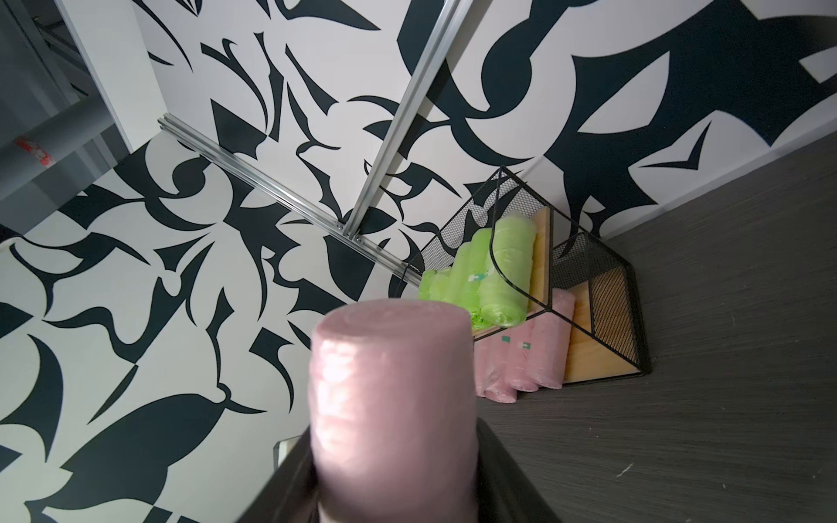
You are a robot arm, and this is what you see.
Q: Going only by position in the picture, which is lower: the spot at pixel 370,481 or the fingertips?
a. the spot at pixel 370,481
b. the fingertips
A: a
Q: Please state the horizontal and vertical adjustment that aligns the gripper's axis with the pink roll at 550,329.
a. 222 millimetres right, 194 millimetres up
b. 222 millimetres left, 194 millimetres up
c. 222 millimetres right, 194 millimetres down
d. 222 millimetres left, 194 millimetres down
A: c
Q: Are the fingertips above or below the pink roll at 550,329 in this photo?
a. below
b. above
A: a
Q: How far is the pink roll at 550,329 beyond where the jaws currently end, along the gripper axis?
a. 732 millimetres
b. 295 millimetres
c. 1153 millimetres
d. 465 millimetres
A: b
